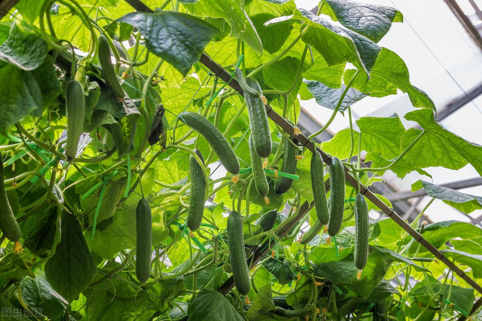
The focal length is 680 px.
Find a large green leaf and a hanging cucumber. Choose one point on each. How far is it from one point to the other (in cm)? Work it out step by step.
Large green leaf: at (172, 36), depth ~ 111.2 cm
Hanging cucumber: at (143, 240), depth ~ 122.5 cm
Gap in the image plane ~ 35.2 cm
Depth gap = 122.5 - 111.2 = 11.3 cm
Total distance = sqrt(gap in the image plane**2 + depth gap**2) = sqrt(35.2**2 + 11.3**2) = 37.0 cm
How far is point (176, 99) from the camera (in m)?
1.656
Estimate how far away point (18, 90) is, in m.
1.050
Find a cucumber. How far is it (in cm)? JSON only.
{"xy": [237, 253], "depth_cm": 134.2}
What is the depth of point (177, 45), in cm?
110.1
